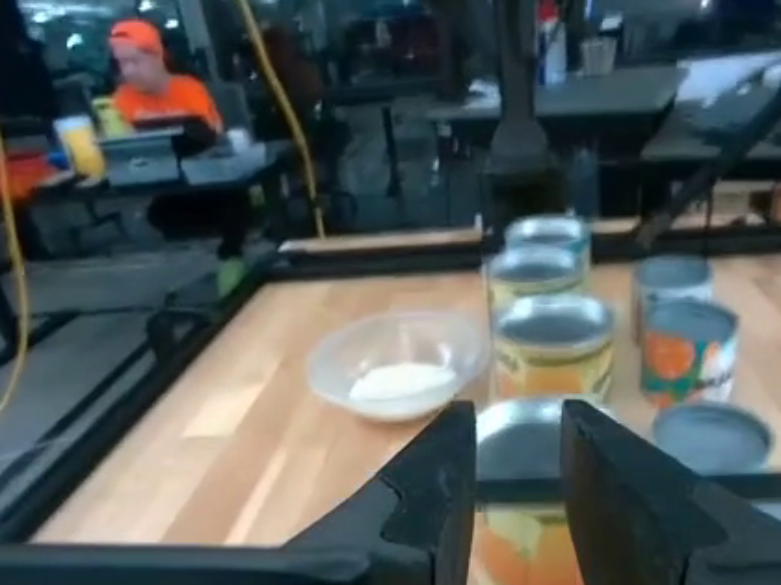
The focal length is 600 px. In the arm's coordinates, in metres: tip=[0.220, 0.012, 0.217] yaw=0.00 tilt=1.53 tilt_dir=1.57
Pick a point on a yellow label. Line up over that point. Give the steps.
Yellow label: pixel (538, 370)
Spot straight below the gripper: below the picture
Error right in the picture ≈ 0.024 m
Error up in the picture ≈ 0.188 m
Picture right, in the arm's axes = (cos(yaw), sin(yaw)) = (cos(0.00), sin(0.00)) = (1.000, 0.000)
Picture up, in the arm's axes = (-sin(yaw), cos(yaw)) = (0.000, 1.000)
Move = error right × picture right + error up × picture up = 0.024 × (1.000, 0.000) + 0.188 × (0.000, 1.000) = (0.024, 0.188) m
Target = tip + move = (0.220, 0.012) + (0.024, 0.188) = (0.244, 0.200) m
Distance to move = √(0.024² + 0.188²) = 0.190 m
Lined up already (within 0.02 m)? 0.190 ≥ 0.02, so no
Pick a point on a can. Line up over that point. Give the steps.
Can: pixel (555, 329)
Spot straight below the gripper: below the picture
Error right in the picture ≈ 0.037 m
Error up in the picture ≈ 0.212 m
Picture right, in the arm's axes = (cos(yaw), sin(yaw)) = (cos(0.00), sin(0.00)) = (1.000, 0.000)
Picture up, in the arm's axes = (-sin(yaw), cos(yaw)) = (0.000, 1.000)
Move = error right × picture right + error up × picture up = 0.037 × (1.000, 0.000) + 0.212 × (0.000, 1.000) = (0.037, 0.212) m
Target = tip + move = (0.220, 0.012) + (0.037, 0.212) = (0.257, 0.224) m
Distance to move = √(0.037² + 0.212²) = 0.215 m
Lined up already (within 0.02 m)? 0.215 ≥ 0.02, so no
